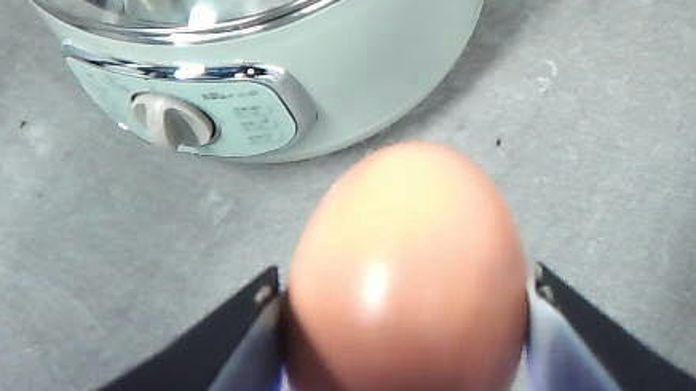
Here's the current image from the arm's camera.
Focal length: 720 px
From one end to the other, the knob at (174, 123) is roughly 3.9 cm.
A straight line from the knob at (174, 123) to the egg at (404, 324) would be 26.2 cm long.
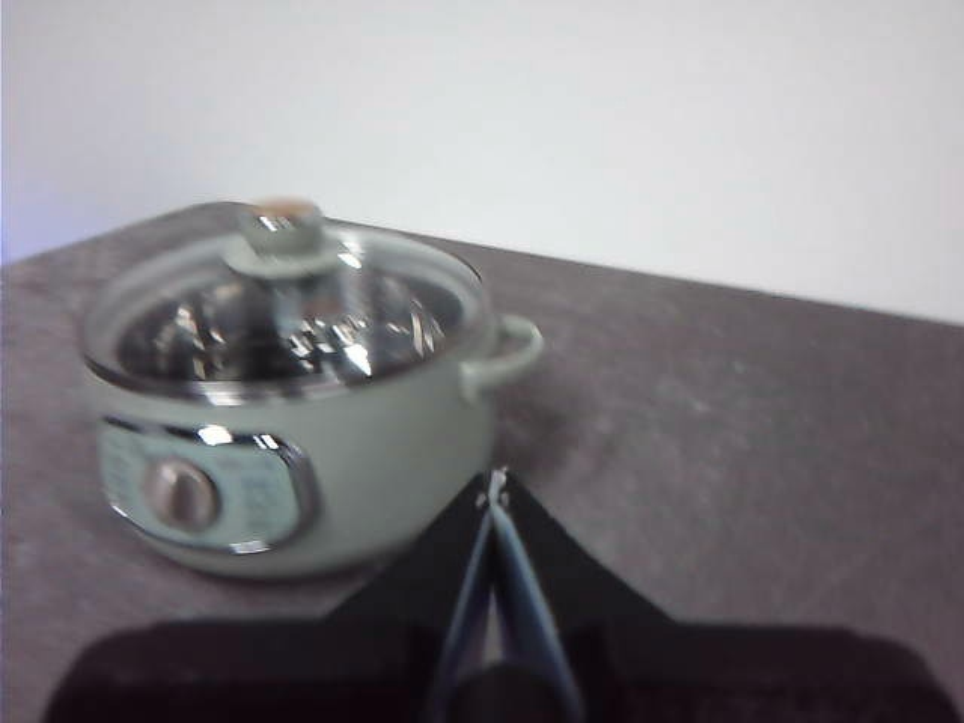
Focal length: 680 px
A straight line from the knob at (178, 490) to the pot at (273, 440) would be 5.2 cm long.
